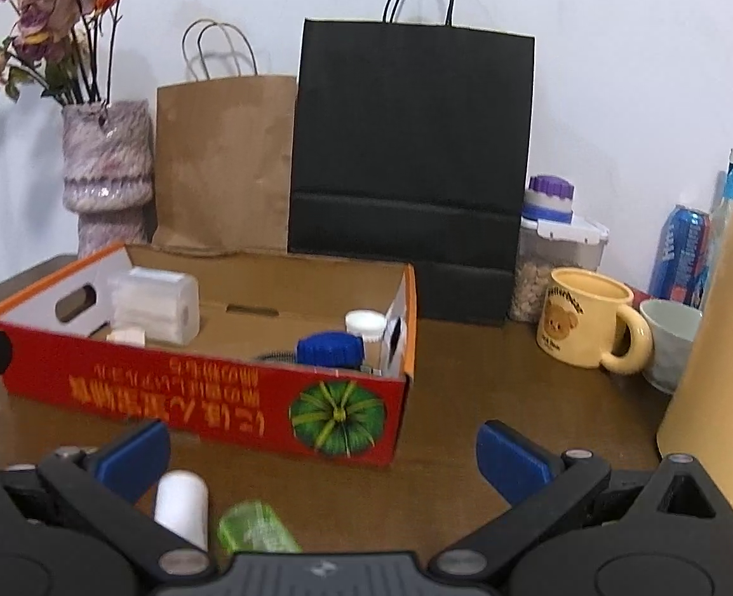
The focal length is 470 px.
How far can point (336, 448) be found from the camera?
29.0 centimetres

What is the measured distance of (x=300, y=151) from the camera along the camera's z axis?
500mm

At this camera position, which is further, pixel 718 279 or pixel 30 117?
pixel 30 117

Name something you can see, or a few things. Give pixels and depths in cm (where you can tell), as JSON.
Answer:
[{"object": "clear plastic case", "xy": [156, 305]}, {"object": "white cylinder", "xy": [183, 508], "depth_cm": 20.9}, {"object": "bear mug", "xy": [588, 318], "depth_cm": 43.3}, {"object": "jar", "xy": [556, 248], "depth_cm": 50.5}, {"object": "red cardboard box", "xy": [210, 400], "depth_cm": 28.5}, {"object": "bowl", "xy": [671, 333], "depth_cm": 38.0}]

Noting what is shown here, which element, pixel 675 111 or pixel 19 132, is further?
pixel 19 132

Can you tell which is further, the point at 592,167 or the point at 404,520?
the point at 592,167

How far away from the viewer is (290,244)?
0.534 meters

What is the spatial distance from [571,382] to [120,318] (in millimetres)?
438

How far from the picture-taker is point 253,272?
19.48 inches

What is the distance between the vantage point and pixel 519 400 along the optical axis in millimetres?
387

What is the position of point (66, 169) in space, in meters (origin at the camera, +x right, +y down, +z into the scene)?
(-0.398, -0.178, 0.525)

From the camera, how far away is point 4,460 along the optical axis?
0.787 ft

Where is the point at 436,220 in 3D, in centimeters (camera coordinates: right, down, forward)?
(7.6, -8.4, 50.6)

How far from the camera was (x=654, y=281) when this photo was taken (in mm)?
597

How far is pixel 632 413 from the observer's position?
37.0 centimetres

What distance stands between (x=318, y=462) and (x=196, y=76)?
1.816 feet

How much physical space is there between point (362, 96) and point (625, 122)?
364 millimetres

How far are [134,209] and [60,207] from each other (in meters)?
0.226
